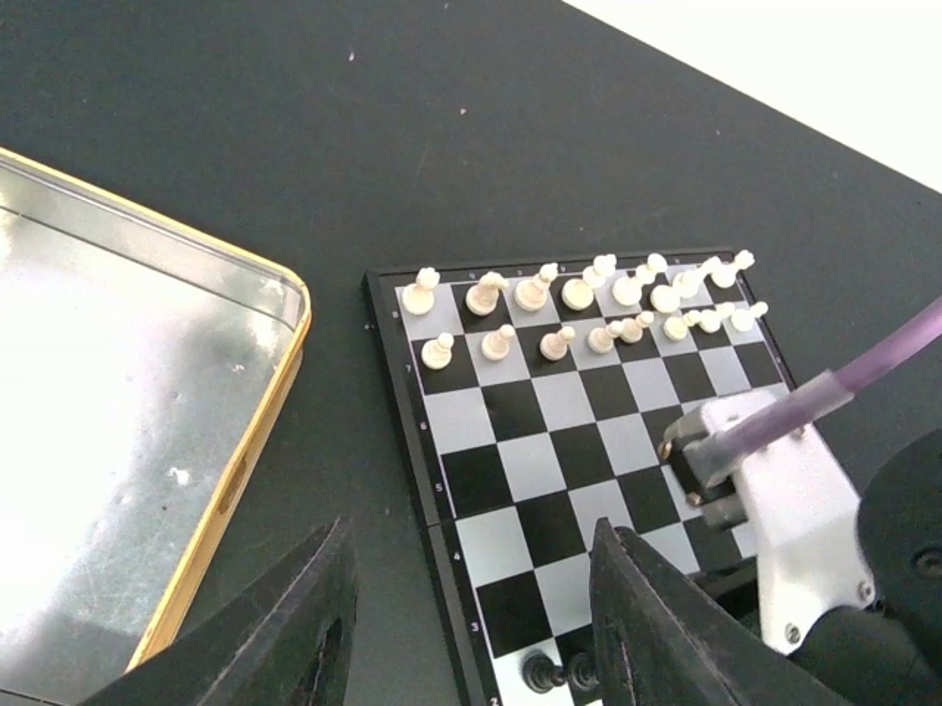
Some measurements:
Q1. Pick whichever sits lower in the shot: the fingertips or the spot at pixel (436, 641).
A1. The spot at pixel (436, 641)

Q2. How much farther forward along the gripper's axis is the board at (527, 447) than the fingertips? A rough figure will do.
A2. About 182 mm

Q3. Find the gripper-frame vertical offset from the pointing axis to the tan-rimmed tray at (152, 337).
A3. Down by 39 mm

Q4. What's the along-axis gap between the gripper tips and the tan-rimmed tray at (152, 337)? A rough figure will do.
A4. About 179 mm

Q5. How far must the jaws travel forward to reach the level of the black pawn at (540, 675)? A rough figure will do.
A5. About 97 mm

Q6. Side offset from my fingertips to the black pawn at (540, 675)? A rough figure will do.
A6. Right by 28 mm

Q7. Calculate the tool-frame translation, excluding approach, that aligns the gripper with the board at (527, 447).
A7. Right by 26 mm, down by 103 mm

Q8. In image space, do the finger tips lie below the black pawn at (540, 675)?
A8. No

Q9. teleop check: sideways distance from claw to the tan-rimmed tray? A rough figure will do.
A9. Left by 158 mm

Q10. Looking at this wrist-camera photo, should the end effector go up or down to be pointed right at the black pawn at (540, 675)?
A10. Down

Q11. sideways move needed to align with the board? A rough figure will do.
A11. Right by 26 mm

